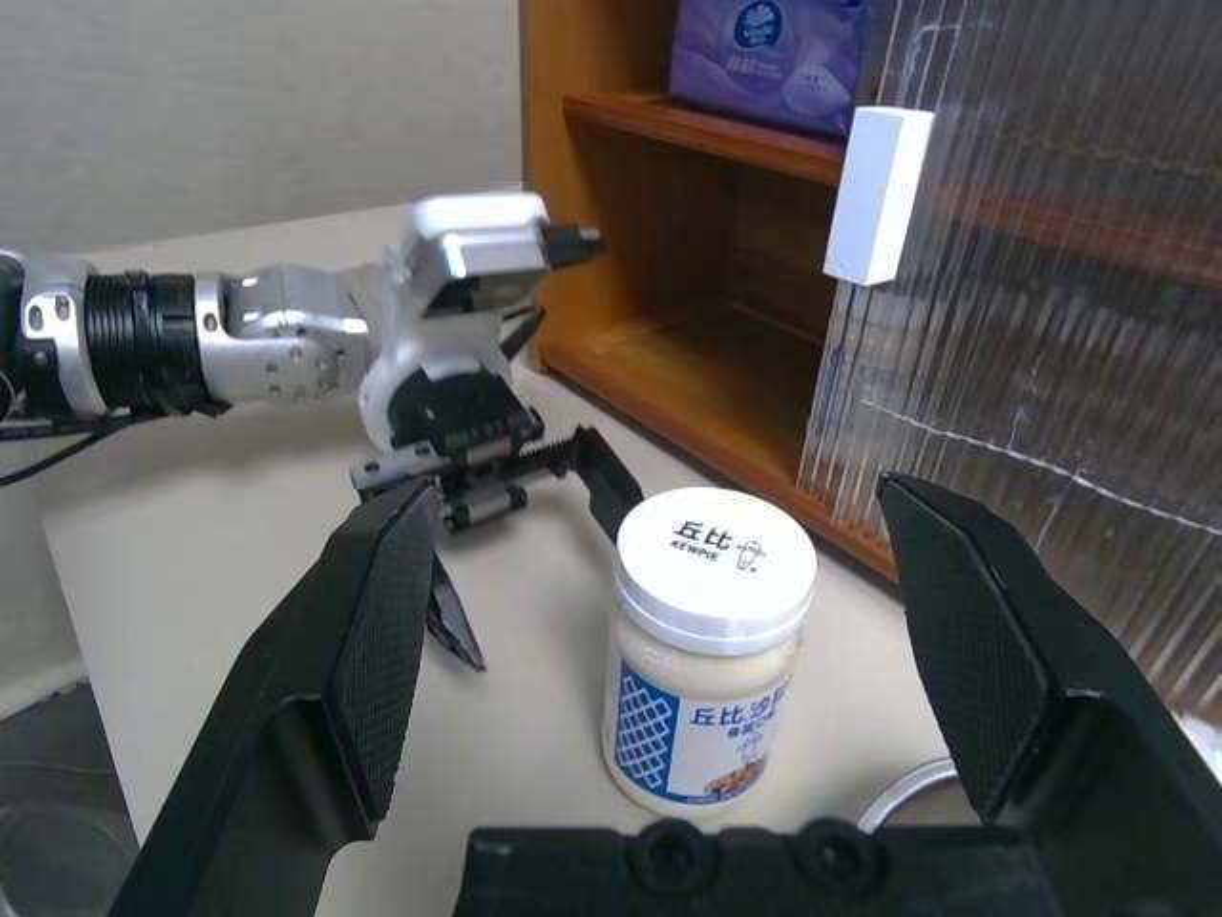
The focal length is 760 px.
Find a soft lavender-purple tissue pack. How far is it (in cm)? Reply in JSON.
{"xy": [778, 62], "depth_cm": 32.7}
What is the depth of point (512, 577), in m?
0.322
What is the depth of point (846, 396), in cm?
30.3
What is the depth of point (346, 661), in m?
0.072
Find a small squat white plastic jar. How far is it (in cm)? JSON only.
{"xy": [715, 572], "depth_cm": 20.3}
